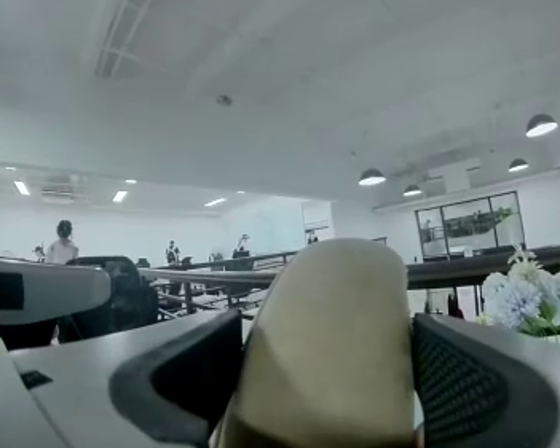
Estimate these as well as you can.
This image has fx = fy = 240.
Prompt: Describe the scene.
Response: A gripper with dark, textured fingers is around a smooth beige object with a rounded top, seen up close. Behind it is a bright, open indoor space with railings, white walls and ceiling lights. A person stands on the left, and pale flowers are at the right edge.

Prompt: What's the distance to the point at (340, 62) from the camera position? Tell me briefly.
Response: 9 feet or so.

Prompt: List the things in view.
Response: In view are a beige rounded object, dark gripper fingers, pale flowers, railings, a person, hanging lamps, ceiling lights and a dark-framed window.

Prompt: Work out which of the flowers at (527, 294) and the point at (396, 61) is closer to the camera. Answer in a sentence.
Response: The flowers at (527, 294) are closer.

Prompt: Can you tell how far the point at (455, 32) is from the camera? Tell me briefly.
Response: Roughly 6 feet from the viewpoint.

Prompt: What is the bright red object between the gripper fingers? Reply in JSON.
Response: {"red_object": null, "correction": "The object between the fingers is beige, not red, and has a smooth, rounded top."}

